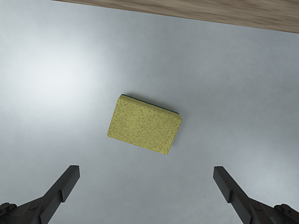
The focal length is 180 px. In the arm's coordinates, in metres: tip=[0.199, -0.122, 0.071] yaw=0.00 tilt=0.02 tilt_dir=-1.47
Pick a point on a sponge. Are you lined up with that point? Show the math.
Sponge: pixel (144, 124)
Spot straight below the gripper: (147, 124)
Gap right in the picture ≈ -0.004 m
Gap up in the picture ≈ -0.001 m
Picture right, in the arm's axes = (cos(yaw), sin(yaw)) = (cos(0.00), sin(0.00)) = (1.000, 0.000)
Picture up, in the arm's axes = (-sin(yaw), cos(yaw)) = (0.000, 1.000)
Move = gap right × picture right + gap up × picture up = -0.004 × (1.000, 0.000) + (-0.001) × (0.000, 1.000) = (-0.004, -0.001) m
New position = tip + move = (0.199, -0.122) + (-0.004, -0.001) = (0.195, -0.123) m
Length of the move = √((-0.004)² + (-0.001)²) = 0.004 m
Lined up (within 0.02 m)? 0.004 < 0.02, so yes
